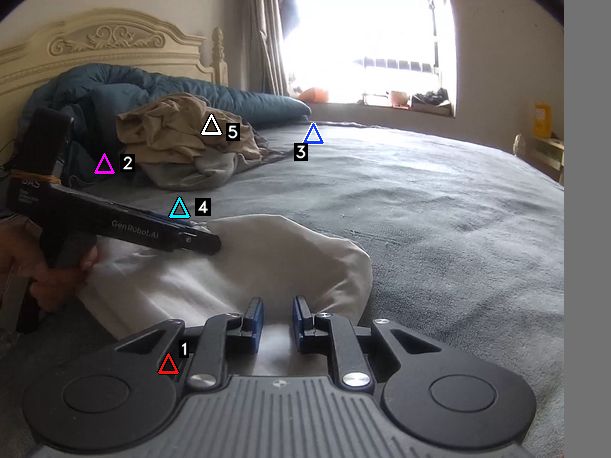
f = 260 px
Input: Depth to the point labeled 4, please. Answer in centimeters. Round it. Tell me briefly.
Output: Approximately 36 centimeters.
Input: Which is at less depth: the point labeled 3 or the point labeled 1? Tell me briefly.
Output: The point labeled 1 is nearer.
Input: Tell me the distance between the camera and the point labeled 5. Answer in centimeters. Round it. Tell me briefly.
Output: Roughly 58 centimeters from the viewpoint.
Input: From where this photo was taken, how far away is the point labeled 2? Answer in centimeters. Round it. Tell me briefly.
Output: It's roughly 65 centimeters from the lens.
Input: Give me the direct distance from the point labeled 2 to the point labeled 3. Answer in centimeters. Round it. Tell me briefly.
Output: Best guess: 78 centimeters.
